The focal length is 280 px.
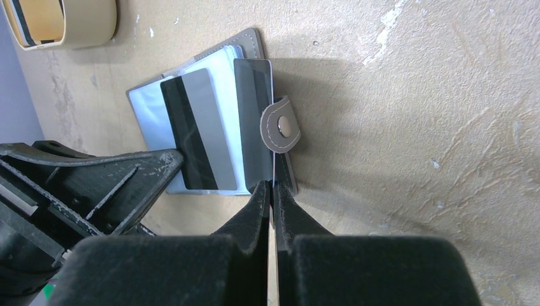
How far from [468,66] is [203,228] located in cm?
23.9

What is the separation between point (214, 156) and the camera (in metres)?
0.197

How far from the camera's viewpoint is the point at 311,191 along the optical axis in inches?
6.58

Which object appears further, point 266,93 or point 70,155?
point 70,155

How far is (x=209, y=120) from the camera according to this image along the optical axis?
0.189 meters

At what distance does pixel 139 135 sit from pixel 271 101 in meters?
0.196

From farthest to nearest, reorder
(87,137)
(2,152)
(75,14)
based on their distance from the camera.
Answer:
1. (87,137)
2. (75,14)
3. (2,152)

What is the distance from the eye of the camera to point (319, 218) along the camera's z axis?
6.68 inches

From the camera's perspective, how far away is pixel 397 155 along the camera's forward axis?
0.422 feet

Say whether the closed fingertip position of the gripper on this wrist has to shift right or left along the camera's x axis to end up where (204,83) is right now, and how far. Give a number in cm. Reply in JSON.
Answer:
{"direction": "left", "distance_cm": 4.4}

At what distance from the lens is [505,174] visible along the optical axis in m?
0.105

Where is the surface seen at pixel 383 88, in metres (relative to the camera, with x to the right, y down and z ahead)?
(0.049, -0.031, 0.124)

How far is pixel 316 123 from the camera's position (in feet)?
0.495

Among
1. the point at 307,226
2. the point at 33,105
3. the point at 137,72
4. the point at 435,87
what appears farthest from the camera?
the point at 33,105

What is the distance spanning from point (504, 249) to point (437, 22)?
0.095 meters

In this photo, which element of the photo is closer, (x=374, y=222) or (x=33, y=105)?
(x=374, y=222)

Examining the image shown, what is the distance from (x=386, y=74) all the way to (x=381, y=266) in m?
0.108

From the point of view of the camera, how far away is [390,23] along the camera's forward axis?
0.374ft

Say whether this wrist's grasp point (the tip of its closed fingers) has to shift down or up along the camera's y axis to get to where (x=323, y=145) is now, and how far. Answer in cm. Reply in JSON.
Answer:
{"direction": "up", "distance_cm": 2.2}

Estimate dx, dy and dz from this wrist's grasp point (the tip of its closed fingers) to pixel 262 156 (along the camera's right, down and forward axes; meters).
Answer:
(-0.006, -0.016, 0.015)

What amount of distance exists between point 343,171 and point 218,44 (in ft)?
0.368

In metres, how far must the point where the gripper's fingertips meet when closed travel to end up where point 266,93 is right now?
0.051

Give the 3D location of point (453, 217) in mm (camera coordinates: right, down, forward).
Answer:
(79, 26, 121)

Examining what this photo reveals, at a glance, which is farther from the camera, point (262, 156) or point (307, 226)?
point (262, 156)

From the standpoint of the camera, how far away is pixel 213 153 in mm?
197

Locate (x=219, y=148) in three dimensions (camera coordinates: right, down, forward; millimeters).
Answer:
(-39, -7, 192)
